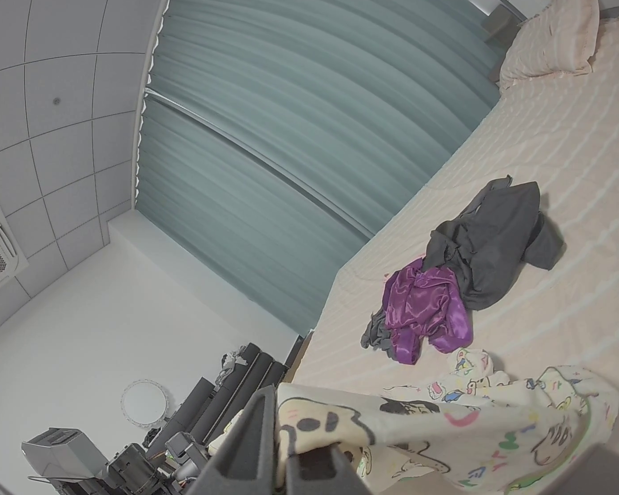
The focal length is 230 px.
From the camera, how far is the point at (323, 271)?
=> 2.19 m.
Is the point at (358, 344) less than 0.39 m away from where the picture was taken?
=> No.
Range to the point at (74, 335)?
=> 1.57 m.
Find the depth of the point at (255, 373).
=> 2.17 m.
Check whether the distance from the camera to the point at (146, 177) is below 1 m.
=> No.
